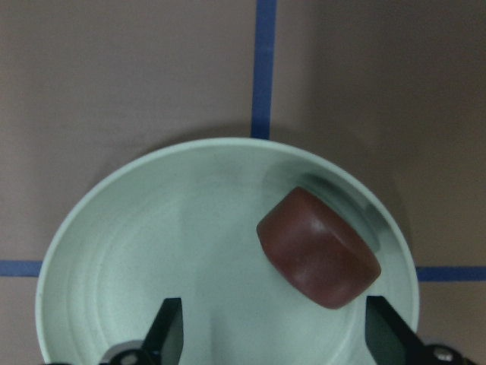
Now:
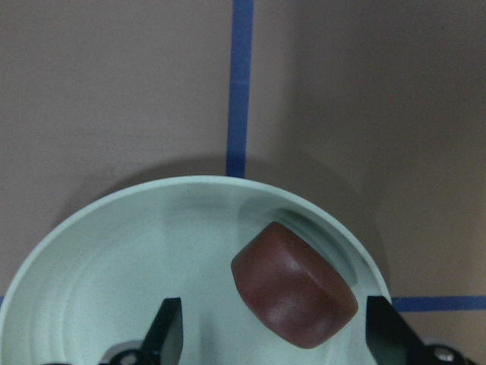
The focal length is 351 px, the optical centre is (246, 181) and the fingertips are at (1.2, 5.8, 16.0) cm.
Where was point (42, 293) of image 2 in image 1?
[78, 257]
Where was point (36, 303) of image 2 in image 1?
[73, 266]
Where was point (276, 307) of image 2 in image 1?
[302, 267]
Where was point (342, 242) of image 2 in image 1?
[366, 208]
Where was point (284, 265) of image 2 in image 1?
[309, 224]
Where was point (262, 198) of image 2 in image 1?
[287, 163]
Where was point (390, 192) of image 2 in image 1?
[414, 160]
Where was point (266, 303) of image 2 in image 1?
[292, 262]
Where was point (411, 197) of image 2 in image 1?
[434, 166]
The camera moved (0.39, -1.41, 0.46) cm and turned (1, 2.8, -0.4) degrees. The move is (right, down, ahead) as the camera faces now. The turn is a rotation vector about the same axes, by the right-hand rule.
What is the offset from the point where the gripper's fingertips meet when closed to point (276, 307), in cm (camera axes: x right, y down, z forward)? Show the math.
Match in image 1: (302, 267)
Lens distortion: small
Corrected for the turn = (302, 267) rotated by (-1, -2.8, 0.4) degrees = (284, 273)
Shift in y = 273 - 307 = -34 px
Pixels from centre = 273 - 181 = 92 px
Depth = (focal length × move down - pixels from centre × move ahead) / shift = (351 × (-1.41) - 92 × 0.46) / (-34) = (-494.91 - 42.32) / (-34) = -537.23 / (-34) = 15.8 cm
Right of the camera = (x - centre x) × depth / focal length = (276 - 246) × 15.8 / 351 = 1.4 cm
Down from the camera = (y - centre y) × depth / focal length = (307 - 181) × 15.8 / 351 = 5.7 cm
Offset = (right, down, depth) - fingertips = (1.4, 5.7, 15.8) - (1.2, 5.8, 16.0) = (0.2, -0.1, -0.2) cm
Between the fingers? yes
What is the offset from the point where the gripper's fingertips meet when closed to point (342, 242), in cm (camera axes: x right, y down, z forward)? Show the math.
Match in image 1: (366, 208)
Lens distortion: small
Corrected for the turn = (366, 208) rotated by (-1, -2.8, 0.4) degrees = (347, 214)
Shift in y = 214 - 242 = -28 px
Pixels from centre = 214 - 181 = 33 px
Depth = (focal length × move down - pixels from centre × move ahead) / shift = (351 × (-1.41) - 33 × 0.46) / (-28) = (-494.91 - 15.18) / (-28) = -510.09 / (-28) = 18.2 cm
Right of the camera = (x - centre x) × depth / focal length = (342 - 246) × 18.2 / 351 = 5.0 cm
Down from the camera = (y - centre y) × depth / focal length = (242 - 181) × 18.2 / 351 = 3.2 cm
Offset = (right, down, depth) - fingertips = (5.0, 3.2, 18.2) - (1.2, 5.8, 16.0) = (3.8, -2.6, 2.2) cm
Between the fingers? no
